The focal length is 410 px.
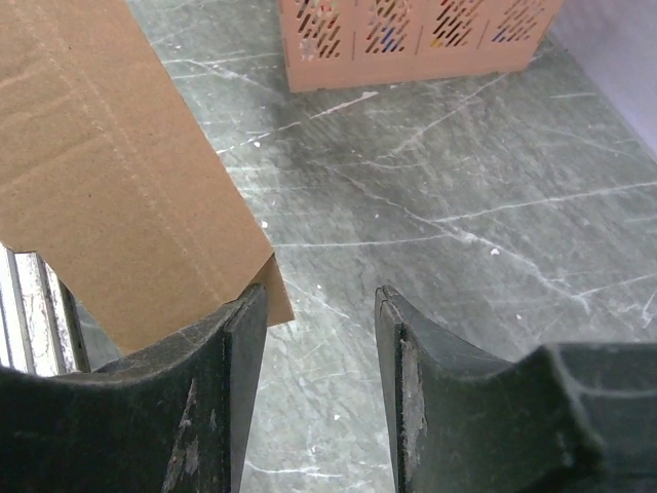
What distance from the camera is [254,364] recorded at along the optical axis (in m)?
0.131

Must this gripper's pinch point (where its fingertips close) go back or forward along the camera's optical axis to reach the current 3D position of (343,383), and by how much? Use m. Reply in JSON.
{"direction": "forward", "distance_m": 0.260}

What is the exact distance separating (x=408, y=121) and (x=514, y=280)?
0.239m

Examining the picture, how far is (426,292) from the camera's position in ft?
1.457

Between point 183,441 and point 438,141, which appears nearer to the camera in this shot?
point 183,441

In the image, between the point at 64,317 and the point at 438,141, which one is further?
the point at 438,141

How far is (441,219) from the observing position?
47.6 cm

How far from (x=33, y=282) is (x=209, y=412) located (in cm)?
47.2

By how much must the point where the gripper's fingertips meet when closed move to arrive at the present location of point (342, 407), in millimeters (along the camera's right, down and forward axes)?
(9, 146, 251)

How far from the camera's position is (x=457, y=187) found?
1.611 feet

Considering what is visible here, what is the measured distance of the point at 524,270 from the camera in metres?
0.454

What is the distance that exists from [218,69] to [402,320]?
0.549 meters

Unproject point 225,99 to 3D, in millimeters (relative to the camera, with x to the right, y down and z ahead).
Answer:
(-148, -192, 535)

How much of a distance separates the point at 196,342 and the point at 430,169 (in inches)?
17.58

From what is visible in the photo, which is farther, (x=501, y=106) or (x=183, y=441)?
(x=501, y=106)

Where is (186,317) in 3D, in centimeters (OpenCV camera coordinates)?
(-4.7, 2.3, 12.6)

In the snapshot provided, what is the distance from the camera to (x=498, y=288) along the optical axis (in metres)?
0.446

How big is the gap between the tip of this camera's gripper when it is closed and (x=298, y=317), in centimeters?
29.2

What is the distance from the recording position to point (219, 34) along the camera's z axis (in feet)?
1.892

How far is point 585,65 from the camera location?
563 millimetres

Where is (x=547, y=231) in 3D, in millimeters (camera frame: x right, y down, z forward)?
(248, -14, 471)

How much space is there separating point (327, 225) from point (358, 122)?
0.494 ft

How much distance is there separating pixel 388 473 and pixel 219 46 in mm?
574

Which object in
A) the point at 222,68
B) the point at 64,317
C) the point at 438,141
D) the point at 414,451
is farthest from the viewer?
the point at 222,68

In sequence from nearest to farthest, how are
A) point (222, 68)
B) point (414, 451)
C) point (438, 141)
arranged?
point (414, 451) < point (438, 141) < point (222, 68)

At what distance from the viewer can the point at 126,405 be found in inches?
2.12

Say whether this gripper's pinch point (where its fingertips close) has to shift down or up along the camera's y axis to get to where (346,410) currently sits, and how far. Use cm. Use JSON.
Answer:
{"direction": "down", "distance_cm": 14.9}
